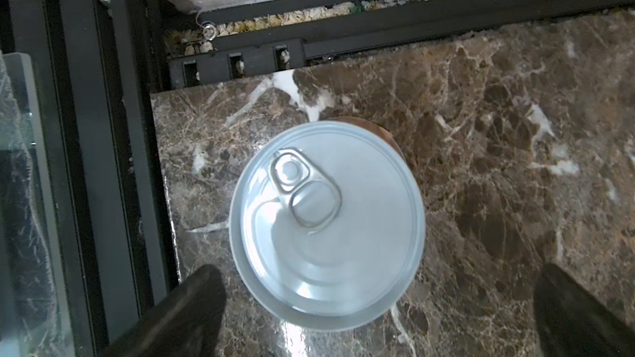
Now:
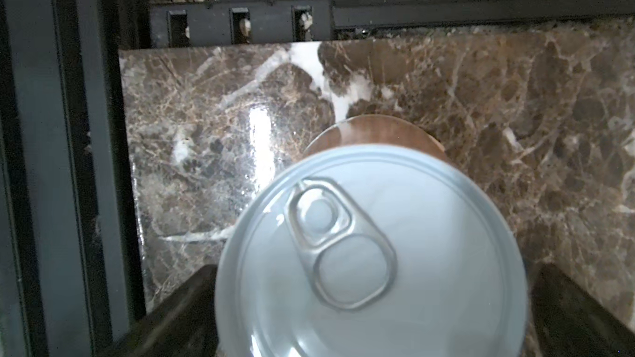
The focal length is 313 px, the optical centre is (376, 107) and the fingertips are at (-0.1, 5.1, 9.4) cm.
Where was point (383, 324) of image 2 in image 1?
[337, 236]
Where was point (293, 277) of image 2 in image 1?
[277, 212]
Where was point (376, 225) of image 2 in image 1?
[326, 173]
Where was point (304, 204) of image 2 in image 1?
[279, 165]
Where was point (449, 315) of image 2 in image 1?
[378, 226]
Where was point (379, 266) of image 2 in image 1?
[330, 199]
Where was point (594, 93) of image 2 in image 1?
[498, 81]
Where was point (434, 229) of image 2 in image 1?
[363, 172]
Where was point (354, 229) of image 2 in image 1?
[312, 177]
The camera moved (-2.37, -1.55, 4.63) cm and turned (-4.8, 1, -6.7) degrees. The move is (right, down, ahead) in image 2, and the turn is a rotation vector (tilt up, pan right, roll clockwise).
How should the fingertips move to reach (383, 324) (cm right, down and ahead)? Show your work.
In image 1: (337, 236)
Lens distortion: small
With the camera's turn undone = (337, 236) rotated by (4.8, -1, 6.7) degrees = (320, 201)
Parallax in y = 201 - 324 = -123 px
Pixels from centre = 201 - 107 = 94 px
Depth = (focal length * move down - pixels from centre * move ahead) / parallax = (313 * (-1.55) - 94 * 4.63) / (-123) = (-485.15 - 435.22) / (-123) = -920.37 / (-123) = 7.5 cm
Right of the camera ~ 0.2 cm
Down from the camera ~ 4.8 cm
From the fingertips = (right, down, depth) - fingertips = (0.2, 4.8, 7.5) - (-0.1, 5.1, 9.4) = (0.3, -0.3, -1.9) cm
Is that point where the fingertips would close? maybe
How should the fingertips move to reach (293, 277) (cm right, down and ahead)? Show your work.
In image 1: (277, 212)
Lens distortion: small
With the camera's turn undone = (277, 212) rotated by (4.8, -1, 6.7) degrees = (263, 172)
Parallax in y = 172 - 277 = -105 px
Pixels from centre = 172 - 107 = 65 px
Depth = (focal length * move down - pixels from centre * move ahead) / parallax = (313 * (-1.55) - 65 * 4.63) / (-105) = (-485.15 - 300.95) / (-105) = -786.1 / (-105) = 7.5 cm
Right of the camera ~ -2.0 cm
Down from the camera ~ 3.8 cm
From the fingertips = (right, down, depth) - fingertips = (-2.0, 3.8, 7.5) - (-0.1, 5.1, 9.4) = (-1.9, -1.3, -1.9) cm
Is that point where the fingertips would close? no
